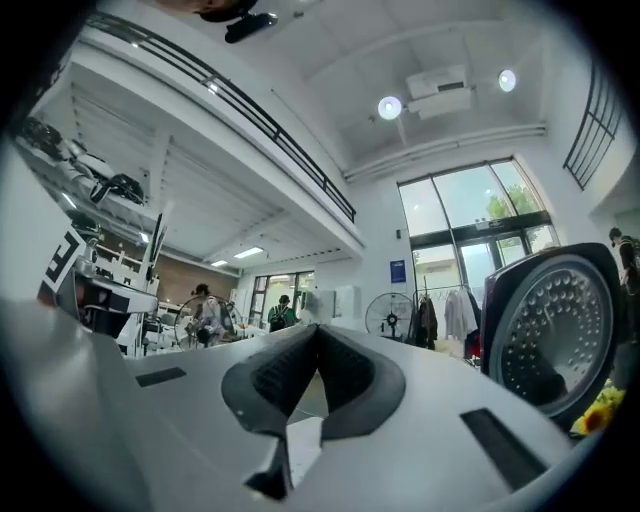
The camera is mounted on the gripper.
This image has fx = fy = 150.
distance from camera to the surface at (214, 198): 207.4 centimetres
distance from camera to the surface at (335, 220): 255.1 centimetres
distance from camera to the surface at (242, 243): 345.6 centimetres
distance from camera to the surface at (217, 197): 205.8 centimetres
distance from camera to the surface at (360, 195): 402.3 centimetres
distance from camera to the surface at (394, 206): 336.0 centimetres
